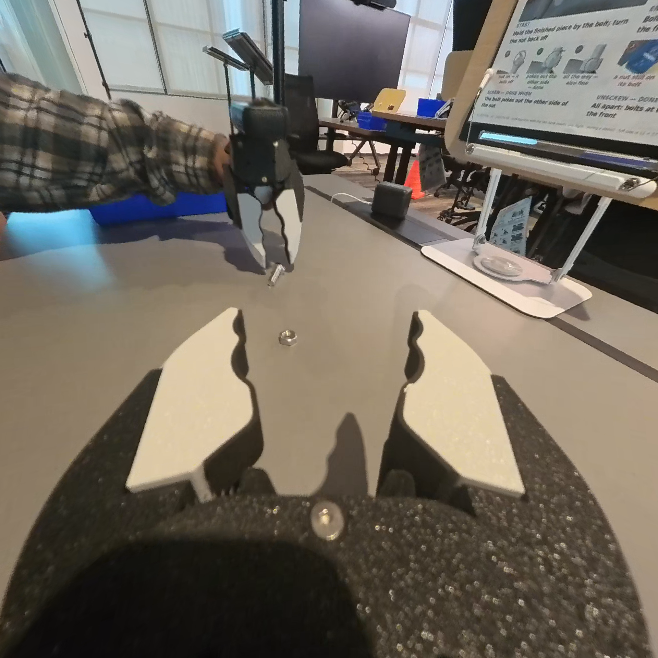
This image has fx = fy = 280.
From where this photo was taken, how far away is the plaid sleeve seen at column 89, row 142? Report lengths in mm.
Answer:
301 mm, roughly.
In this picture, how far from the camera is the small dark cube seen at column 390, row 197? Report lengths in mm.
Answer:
Its depth is about 595 mm.
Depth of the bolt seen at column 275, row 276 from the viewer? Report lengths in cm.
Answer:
About 36.9 cm from the camera.
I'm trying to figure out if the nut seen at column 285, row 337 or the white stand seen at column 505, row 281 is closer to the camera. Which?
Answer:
The nearer one is the nut.
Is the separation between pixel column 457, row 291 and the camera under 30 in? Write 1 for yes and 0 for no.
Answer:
1
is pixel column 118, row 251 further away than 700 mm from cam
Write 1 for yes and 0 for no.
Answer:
0
